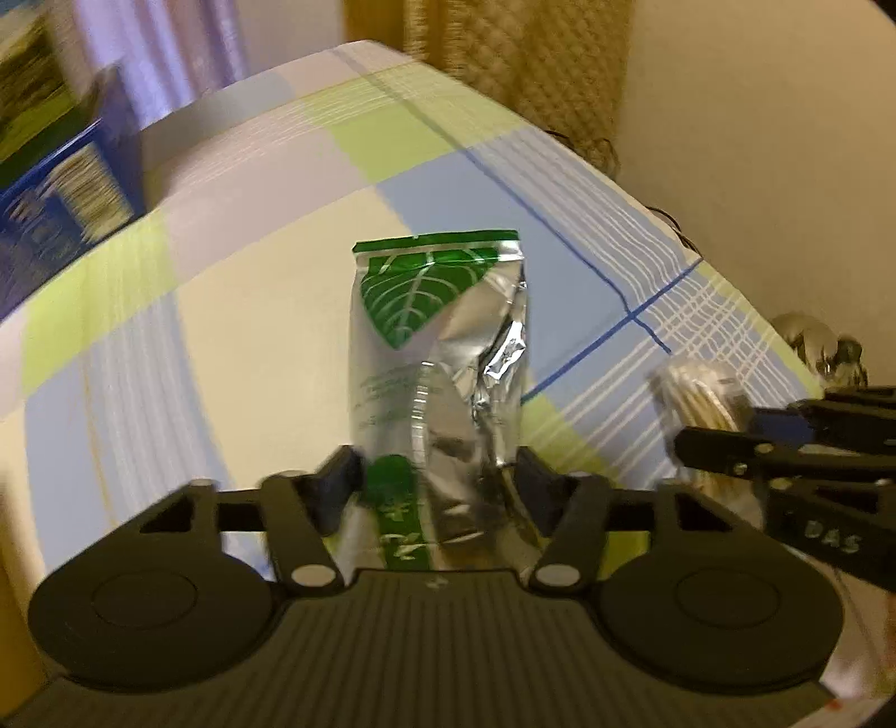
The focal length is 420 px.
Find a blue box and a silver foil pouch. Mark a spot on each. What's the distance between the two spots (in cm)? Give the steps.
Blue box: at (94, 203), depth ≈ 21.2 cm
Silver foil pouch: at (437, 304), depth ≈ 15.1 cm
Offset in the image plane ≈ 26.4 cm
Depth offset = 21.2 - 15.1 = 6.1 cm
Straight-line distance = √(offset in the image plane² + depth offset²) = √(26.4² + 6.1²) = 27.1 cm
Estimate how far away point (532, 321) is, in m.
0.209
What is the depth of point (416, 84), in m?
0.337
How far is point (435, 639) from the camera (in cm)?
4.7
